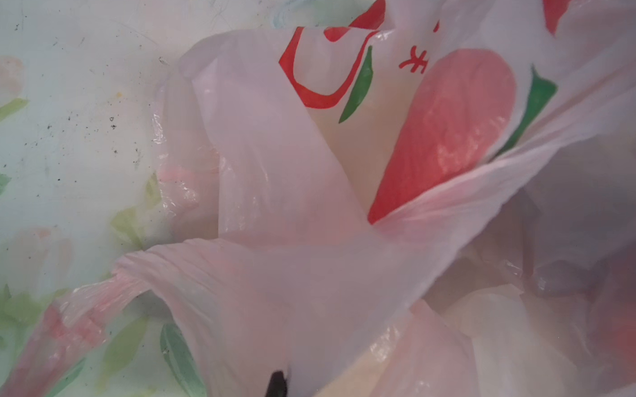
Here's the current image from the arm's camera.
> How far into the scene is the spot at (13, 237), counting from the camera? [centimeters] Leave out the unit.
17.0
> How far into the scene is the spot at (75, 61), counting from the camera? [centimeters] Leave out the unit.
21.7
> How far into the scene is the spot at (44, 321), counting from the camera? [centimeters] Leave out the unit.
16.1
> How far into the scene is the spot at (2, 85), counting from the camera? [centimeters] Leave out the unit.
19.5
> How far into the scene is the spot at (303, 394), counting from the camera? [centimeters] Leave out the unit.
7.7
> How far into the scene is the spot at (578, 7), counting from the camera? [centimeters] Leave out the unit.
11.9
